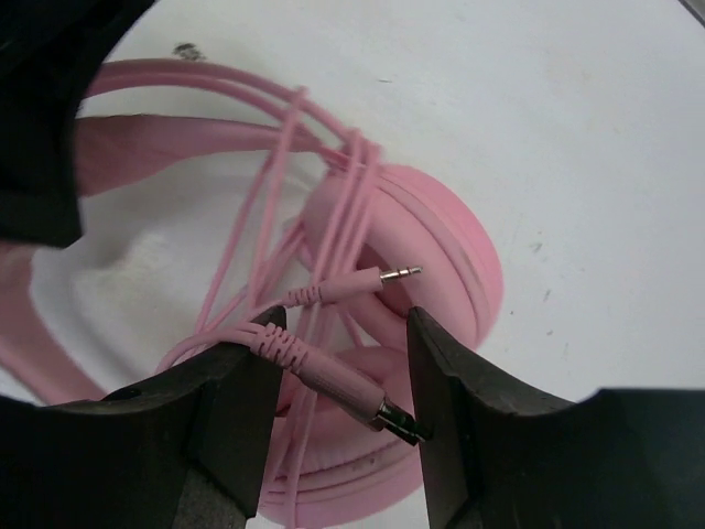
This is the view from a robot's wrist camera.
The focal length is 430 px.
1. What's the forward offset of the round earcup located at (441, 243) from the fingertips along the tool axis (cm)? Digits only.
3.4
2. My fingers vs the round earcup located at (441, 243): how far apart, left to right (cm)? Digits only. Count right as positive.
+3.7
